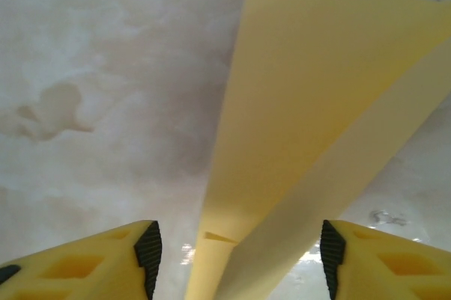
### what in-plane offset gets the end effector aligned with the yellow paper seen at (341, 67) in the wrist cam view
Give it in centimetres. No need to be exact.
right by 4 centimetres / up by 4 centimetres

### camera to the yellow paper seen at (341, 67) distance pls
Give it in centimetres. No need to be exact.
12 centimetres

